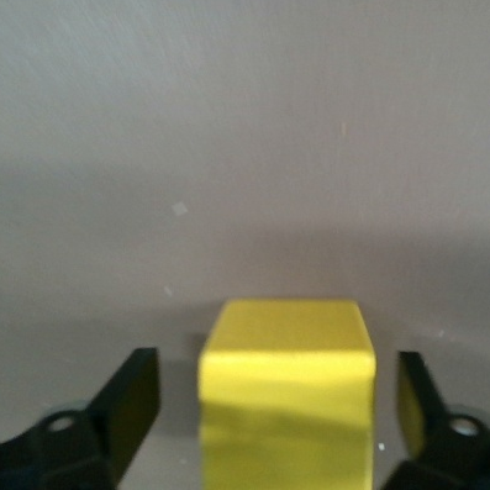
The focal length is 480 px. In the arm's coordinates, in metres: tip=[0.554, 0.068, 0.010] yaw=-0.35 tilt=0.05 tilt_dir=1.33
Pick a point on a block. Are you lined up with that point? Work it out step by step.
Block: pixel (286, 378)
Spot straight below the gripper: (281, 369)
Error right in the picture ≈ 0.004 m
Error up in the picture ≈ 0.013 m
Picture right, in the arm's axes = (cos(yaw), sin(yaw)) = (cos(-0.35), sin(-0.35)) = (0.939, -0.343)
Picture up, in the arm's axes = (-sin(yaw), cos(yaw)) = (0.343, 0.939)
Move = error right × picture right + error up × picture up = 0.004 × (0.939, -0.343) + 0.013 × (0.343, 0.939) = (0.008, 0.011) m
Goal = tip + move = (0.554, 0.068) + (0.008, 0.011) = (0.562, 0.079) m
Length of the move = √(0.008² + 0.011²) = 0.014 m
Lined up (within 0.02 m)? 0.014 < 0.02, so yes
